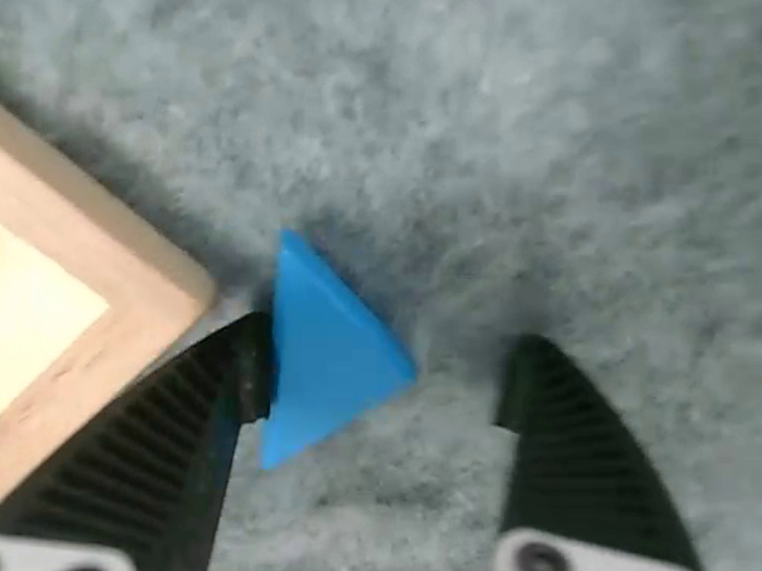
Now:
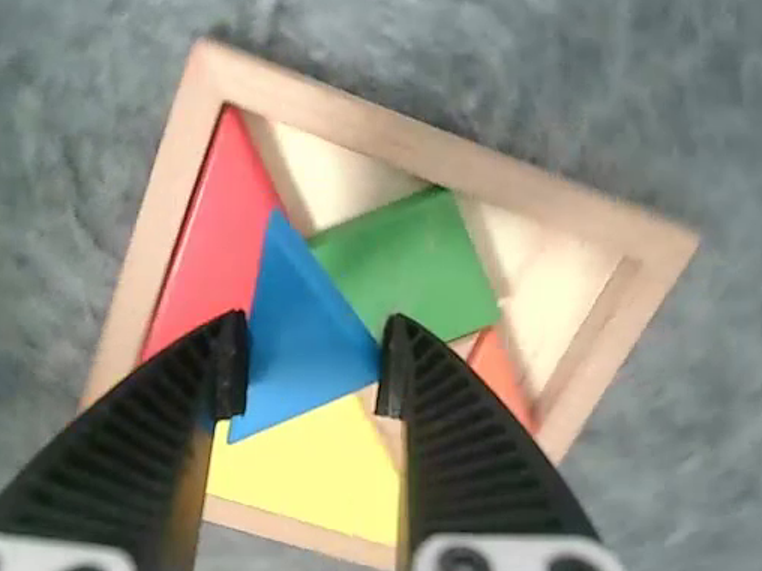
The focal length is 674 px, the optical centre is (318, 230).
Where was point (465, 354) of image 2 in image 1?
out of view
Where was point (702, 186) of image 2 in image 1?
[254, 237]
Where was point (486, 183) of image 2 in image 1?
out of view
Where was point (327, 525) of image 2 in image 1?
out of view
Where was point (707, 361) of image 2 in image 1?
hidden
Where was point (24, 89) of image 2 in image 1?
out of view
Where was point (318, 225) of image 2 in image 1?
out of view
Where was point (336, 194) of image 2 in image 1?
out of view
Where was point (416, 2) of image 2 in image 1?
out of view
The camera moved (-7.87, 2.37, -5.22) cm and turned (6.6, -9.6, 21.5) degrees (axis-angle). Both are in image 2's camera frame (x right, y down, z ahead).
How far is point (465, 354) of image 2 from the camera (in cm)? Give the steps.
Same point in image 1: out of view, so can't triangulate
Depth ≈ 16.7 cm
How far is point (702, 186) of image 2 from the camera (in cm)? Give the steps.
Same point in image 1: (254, 237)
Lens distortion: small
Corrected for the turn = (254, 237) rotated by (-6.6, 9.6, -21.5) degrees = (386, 316)
Parallax in x = 386 - 702 = -316 px
Pixels from centre = 386 - 318 = 68 px
Depth = (focal length * move right - pixels from centre * move ahead) / parallax = (674 * (-7.87) - 68 * (-5.22)) / (-316) = (-5304.38 - (-354.96)) / (-316) = -4949.42 / (-316) = 15.7 cm
